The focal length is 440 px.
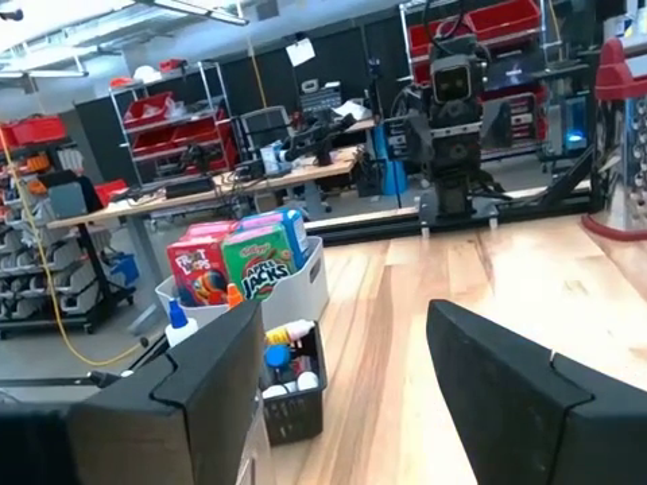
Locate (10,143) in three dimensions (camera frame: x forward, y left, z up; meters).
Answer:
(2.443, 1.815, 0.573)

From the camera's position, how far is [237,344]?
82 mm

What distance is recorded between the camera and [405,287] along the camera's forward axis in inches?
22.64

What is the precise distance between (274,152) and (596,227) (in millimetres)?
1802

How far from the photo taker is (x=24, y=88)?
468.6 centimetres

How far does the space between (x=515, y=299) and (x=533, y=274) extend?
0.070m

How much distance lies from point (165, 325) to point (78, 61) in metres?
3.629

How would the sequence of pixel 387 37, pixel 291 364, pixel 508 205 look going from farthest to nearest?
1. pixel 387 37
2. pixel 508 205
3. pixel 291 364

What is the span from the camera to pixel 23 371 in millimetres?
2483

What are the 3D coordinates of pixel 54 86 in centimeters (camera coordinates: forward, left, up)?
(469.4, 297.5, 172.1)

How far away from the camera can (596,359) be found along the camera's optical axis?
0.371 m

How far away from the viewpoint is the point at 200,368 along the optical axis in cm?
6.9

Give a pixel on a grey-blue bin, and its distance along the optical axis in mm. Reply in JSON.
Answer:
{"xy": [302, 293], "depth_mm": 497}

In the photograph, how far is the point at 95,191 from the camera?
254.2 centimetres

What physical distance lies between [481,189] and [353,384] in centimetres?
48.7

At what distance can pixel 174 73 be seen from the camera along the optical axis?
4659mm

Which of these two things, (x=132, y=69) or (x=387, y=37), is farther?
(x=132, y=69)

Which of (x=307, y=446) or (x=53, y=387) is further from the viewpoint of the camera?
(x=53, y=387)
